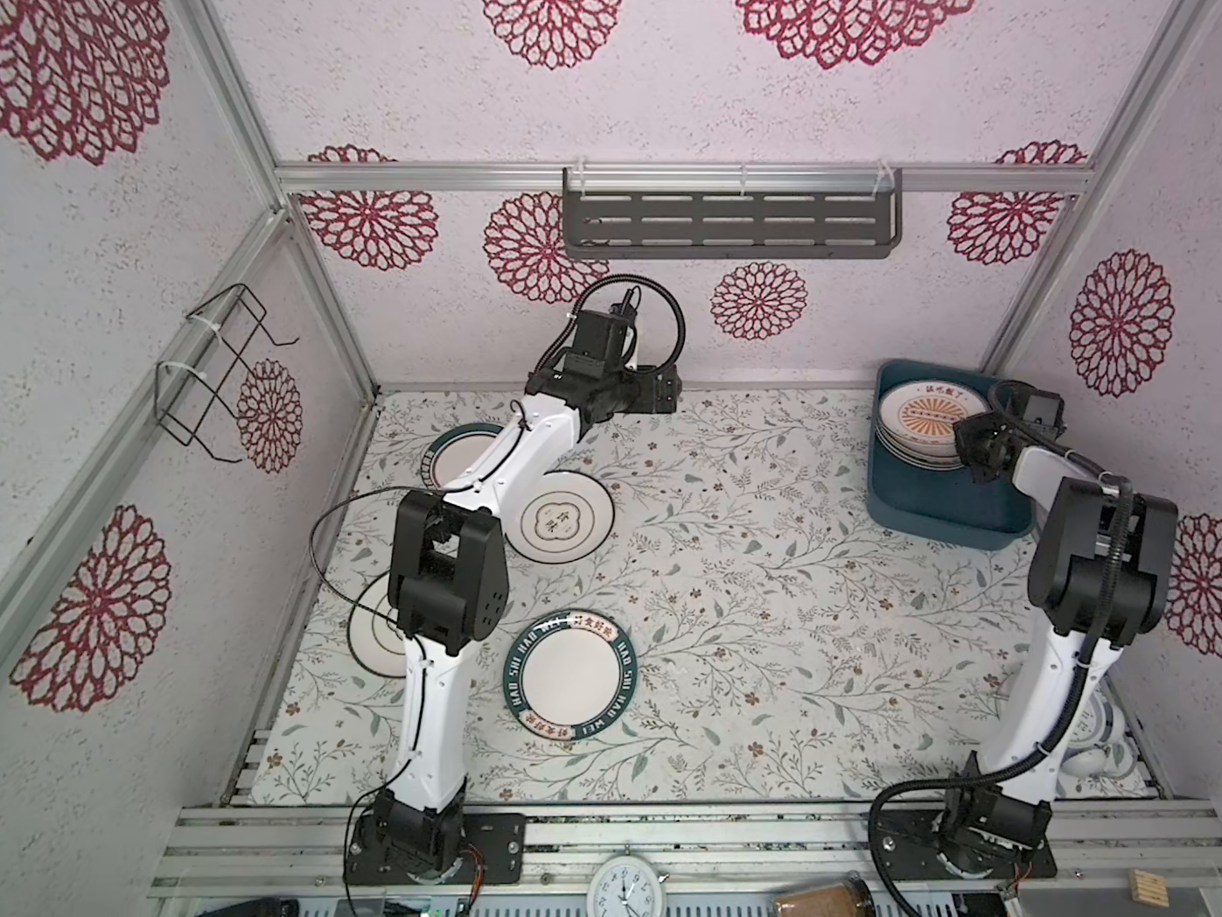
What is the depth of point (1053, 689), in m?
0.613
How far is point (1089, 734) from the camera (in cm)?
80.0
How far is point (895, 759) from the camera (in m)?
0.823
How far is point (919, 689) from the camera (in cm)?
88.0
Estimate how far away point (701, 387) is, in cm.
126.2
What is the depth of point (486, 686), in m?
0.881
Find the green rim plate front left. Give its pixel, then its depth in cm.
(569, 693), 86.8 cm
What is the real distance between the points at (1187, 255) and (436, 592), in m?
0.973
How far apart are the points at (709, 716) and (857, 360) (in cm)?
73.5
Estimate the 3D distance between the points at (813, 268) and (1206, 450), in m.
0.597
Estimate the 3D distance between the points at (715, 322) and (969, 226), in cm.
43.9
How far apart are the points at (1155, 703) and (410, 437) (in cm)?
120.2
